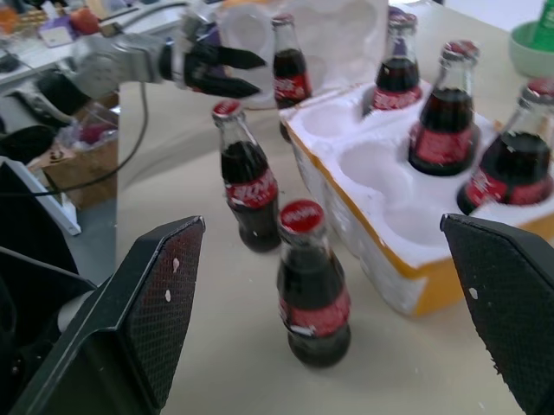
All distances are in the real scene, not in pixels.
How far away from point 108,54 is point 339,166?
32.4 centimetres

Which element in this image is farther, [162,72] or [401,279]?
[162,72]

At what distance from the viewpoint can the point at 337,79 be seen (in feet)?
1.818

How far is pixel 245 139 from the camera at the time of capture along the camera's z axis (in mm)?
313

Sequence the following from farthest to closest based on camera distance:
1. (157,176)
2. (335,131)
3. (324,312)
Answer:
(157,176)
(335,131)
(324,312)

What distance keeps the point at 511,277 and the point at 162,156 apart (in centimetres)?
55.3

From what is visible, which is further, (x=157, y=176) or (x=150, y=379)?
(x=157, y=176)

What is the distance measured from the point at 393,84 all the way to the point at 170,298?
368 mm

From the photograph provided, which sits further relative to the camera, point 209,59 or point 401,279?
point 209,59

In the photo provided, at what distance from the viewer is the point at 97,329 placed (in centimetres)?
5.5

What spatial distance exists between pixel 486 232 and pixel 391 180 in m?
0.275

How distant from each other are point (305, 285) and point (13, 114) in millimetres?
410

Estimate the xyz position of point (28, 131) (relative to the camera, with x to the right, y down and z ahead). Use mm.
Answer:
(-301, -92, 414)

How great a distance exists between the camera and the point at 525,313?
2.61 inches

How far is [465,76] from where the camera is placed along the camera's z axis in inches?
11.07

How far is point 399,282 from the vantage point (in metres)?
0.269

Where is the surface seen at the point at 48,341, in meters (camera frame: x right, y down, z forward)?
(-0.278, 0.167, 0.417)

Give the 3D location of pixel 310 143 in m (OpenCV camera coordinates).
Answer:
(0.039, -0.067, 0.360)

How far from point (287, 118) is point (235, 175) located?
0.116 m

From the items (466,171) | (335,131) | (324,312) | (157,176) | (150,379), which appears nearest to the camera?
(150,379)

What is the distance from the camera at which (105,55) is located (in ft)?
1.388

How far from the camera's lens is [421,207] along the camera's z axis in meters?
0.320

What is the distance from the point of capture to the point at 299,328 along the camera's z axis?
0.821 feet
